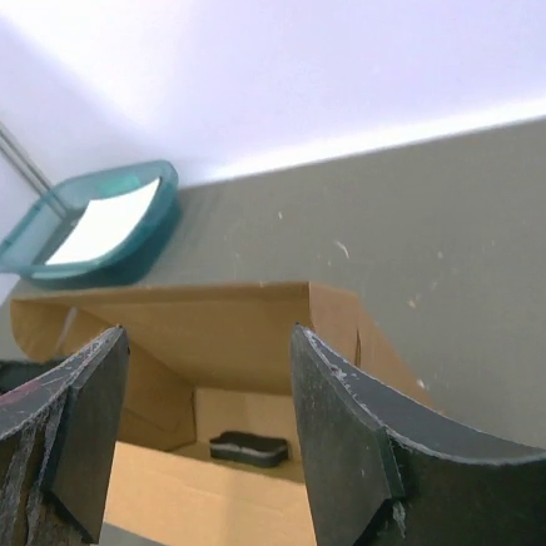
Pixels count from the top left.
How far forward is the box seen at (x=211, y=346), measured from the fingertips along where the gripper points? Answer in meters.
The approach depth from the fingertips to the box seen at (x=211, y=346) is about 0.132 meters.

